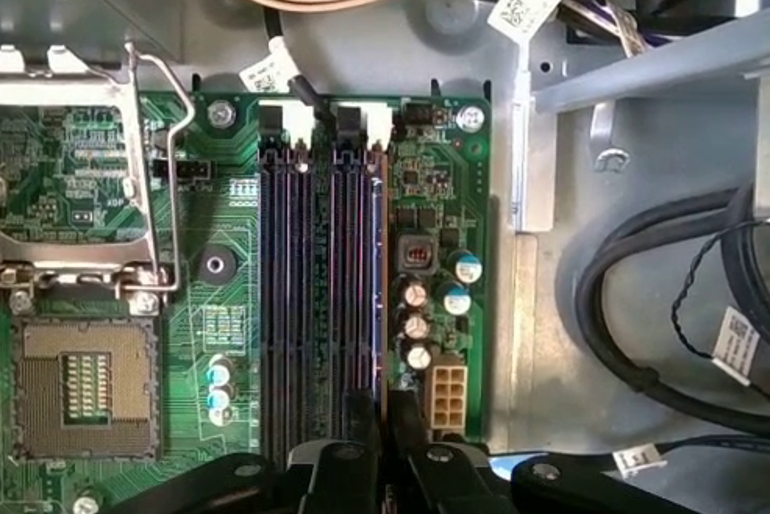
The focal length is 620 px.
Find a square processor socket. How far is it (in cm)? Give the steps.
Pixel: (89, 402)
Endpoints: (17, 389), (156, 389)
Apparent span = 156 - 17 = 139 px
True span ≈ 4.0 cm
Distance = focal length * true span / apparent span = 620 * 4.0 / 139 = 17.8 cm
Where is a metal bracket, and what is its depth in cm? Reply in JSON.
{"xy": [130, 269], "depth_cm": 17.3}
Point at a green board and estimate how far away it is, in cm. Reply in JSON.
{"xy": [58, 160], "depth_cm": 17.5}
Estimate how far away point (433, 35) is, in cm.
18.8
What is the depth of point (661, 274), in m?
0.202
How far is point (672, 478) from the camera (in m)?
0.208
